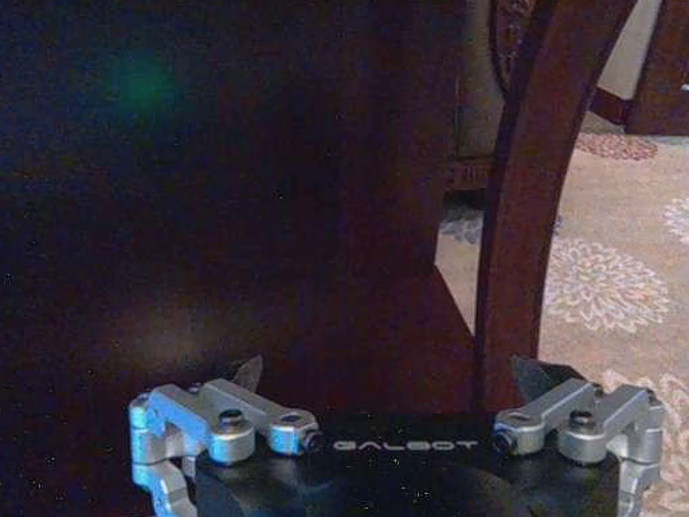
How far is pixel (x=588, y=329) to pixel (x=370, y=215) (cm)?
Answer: Roughly 46.4 cm in a straight line.
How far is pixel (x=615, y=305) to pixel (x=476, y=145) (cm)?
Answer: Roughly 45.7 cm in a straight line.
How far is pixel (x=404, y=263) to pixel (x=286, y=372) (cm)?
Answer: Roughly 30.4 cm in a straight line.
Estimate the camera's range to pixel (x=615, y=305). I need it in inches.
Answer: Maybe 40.1 in.
